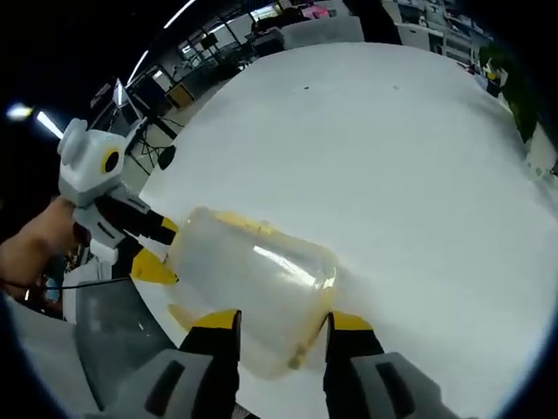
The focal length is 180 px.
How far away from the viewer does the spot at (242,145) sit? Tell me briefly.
About 32.7 cm from the camera.
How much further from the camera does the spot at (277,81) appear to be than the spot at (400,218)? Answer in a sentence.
It's 23.7 cm deeper.
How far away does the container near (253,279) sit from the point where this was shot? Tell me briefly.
Close to 18.4 cm.
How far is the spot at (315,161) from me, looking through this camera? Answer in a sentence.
The camera is 24.2 cm from the spot at (315,161).
